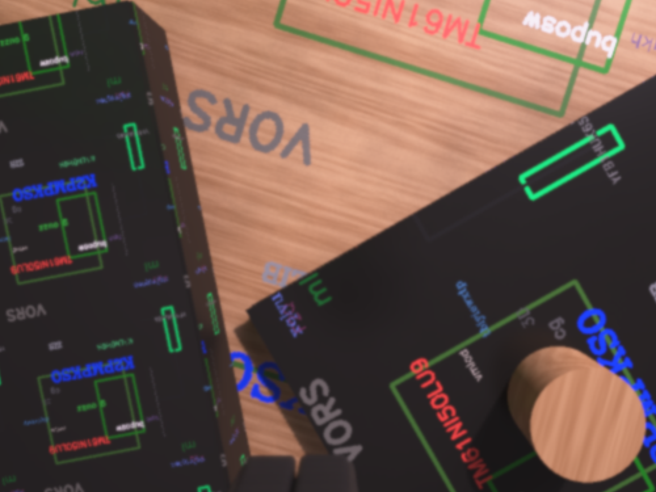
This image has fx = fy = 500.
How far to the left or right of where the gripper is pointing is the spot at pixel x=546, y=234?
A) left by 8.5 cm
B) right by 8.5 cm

B) right by 8.5 cm

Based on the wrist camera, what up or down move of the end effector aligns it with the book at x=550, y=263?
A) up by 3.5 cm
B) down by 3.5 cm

A) up by 3.5 cm

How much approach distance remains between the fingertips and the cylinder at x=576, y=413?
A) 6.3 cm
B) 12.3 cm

A) 6.3 cm

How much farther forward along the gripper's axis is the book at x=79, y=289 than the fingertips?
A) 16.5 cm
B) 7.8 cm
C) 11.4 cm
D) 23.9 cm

B) 7.8 cm

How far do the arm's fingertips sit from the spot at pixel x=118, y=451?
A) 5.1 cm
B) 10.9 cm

B) 10.9 cm

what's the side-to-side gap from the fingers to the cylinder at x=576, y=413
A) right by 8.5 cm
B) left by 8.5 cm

A) right by 8.5 cm

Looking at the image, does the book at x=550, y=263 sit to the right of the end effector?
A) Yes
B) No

A) Yes

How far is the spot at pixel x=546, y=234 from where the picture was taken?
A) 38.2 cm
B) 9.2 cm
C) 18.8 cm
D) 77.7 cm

C) 18.8 cm

